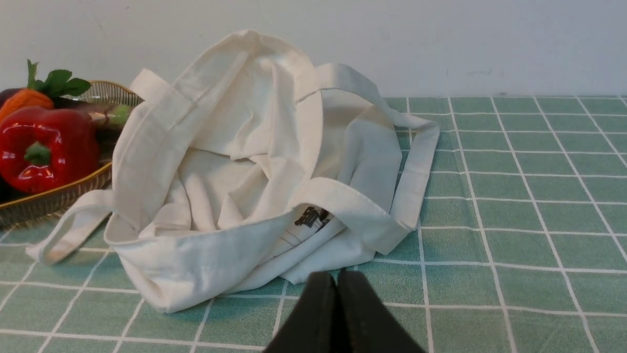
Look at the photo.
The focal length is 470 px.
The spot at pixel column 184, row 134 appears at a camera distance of 421 millimeters.
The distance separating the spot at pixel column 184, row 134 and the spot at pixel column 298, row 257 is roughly 173 millimeters.
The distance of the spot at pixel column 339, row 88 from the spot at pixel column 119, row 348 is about 240 millimeters.
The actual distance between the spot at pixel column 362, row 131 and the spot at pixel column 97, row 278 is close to 255 millimeters.
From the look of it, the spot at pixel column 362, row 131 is 446 millimeters from the camera.
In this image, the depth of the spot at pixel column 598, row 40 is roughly 528 millimeters.
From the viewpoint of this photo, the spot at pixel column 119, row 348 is 285 millimeters away.
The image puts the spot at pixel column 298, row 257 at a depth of 317 millimeters.
